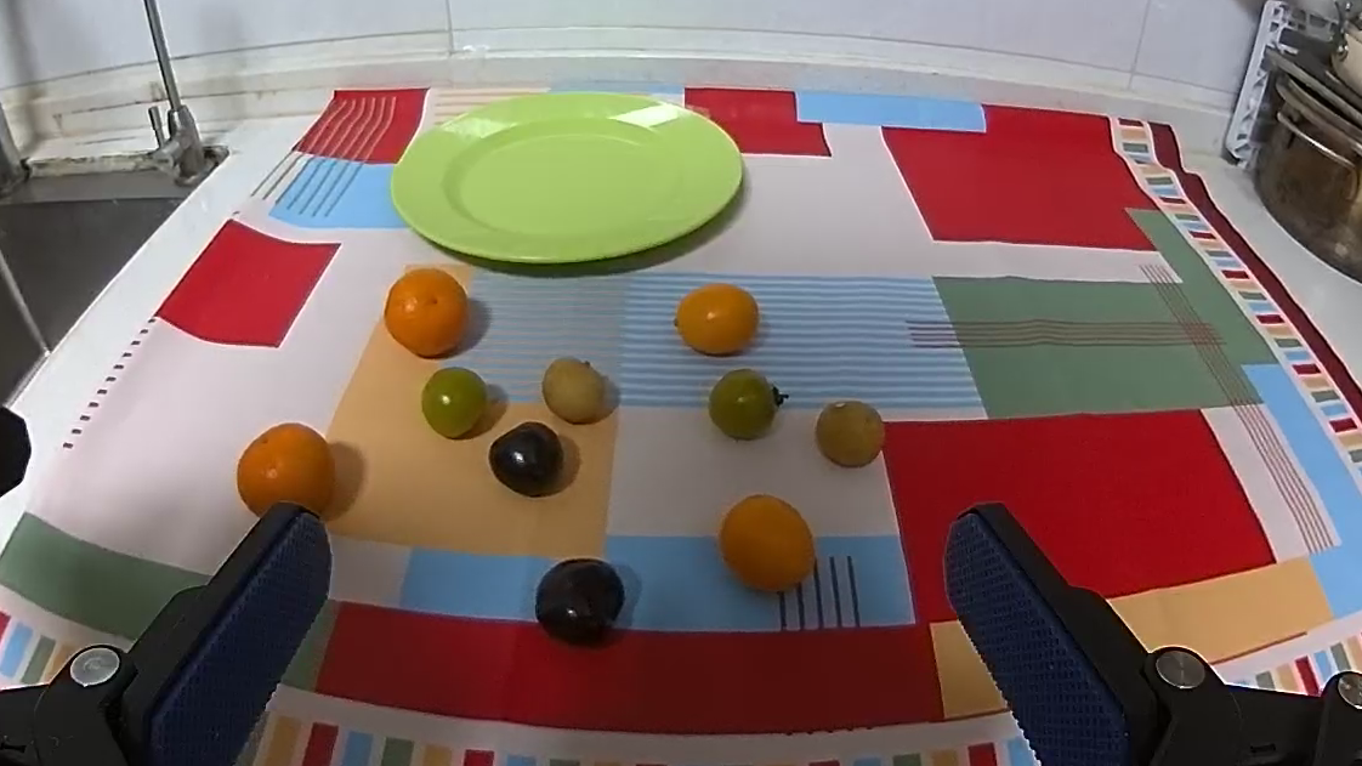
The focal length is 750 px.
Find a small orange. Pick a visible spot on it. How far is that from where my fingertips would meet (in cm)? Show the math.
Where the fingertips would meet: at (644, 489), depth ≈ 12.9 cm
Small orange: at (427, 311), depth ≈ 32.9 cm
Forward = object depth - fingertip depth = 32.9 - 12.9 = 20.0 cm
Right of the fingertips ≈ -9.6 cm
Down from the fingertips ≈ -2.4 cm
Distance = √(forward² + right² + down²) = √(20.0² + (-9.6)² + (-2.4)²) = 22.3 cm
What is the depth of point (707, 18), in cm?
54.9
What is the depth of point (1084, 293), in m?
0.382
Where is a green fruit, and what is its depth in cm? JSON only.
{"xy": [744, 404], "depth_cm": 29.4}
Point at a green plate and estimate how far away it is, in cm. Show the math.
Pixel: (528, 180)
Edge pixels: (392, 179), (741, 179)
Size in pixels = 741 - 392 = 349 px
Physical size ≈ 21.7 cm
Distance from the camera = focal length × physical size / size in pixels = 750 × 21.7 / 349 = 46.6 cm
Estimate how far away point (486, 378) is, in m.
0.334
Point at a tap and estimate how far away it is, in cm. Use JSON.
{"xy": [177, 142], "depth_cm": 51.1}
